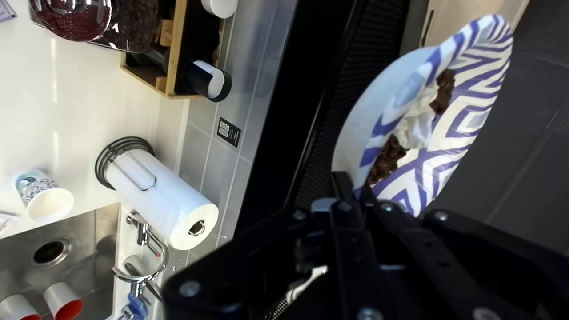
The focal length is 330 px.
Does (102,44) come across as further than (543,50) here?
Yes

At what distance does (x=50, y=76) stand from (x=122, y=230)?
55.5cm

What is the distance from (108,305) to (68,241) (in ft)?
1.140

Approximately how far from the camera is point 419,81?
0.457ft

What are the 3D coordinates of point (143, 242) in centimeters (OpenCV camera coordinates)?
(-45.4, 25.9, 103.5)

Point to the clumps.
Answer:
[387,161]

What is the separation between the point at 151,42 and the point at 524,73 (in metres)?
0.643

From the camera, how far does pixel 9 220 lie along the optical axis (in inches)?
30.03

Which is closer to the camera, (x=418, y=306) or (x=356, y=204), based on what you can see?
(x=418, y=306)

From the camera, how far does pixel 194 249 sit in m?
1.051

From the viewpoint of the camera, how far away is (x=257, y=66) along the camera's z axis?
28.41 inches

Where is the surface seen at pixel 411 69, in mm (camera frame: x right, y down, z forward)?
(55, -41, 143)

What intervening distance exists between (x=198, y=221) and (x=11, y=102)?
448mm

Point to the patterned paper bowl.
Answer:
[464, 111]

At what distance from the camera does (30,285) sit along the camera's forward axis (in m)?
1.106

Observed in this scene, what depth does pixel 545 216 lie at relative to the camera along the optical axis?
45.8 cm

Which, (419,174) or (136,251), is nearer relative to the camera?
(419,174)

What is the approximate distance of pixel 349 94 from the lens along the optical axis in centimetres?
27.0

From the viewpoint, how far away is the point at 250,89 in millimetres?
749
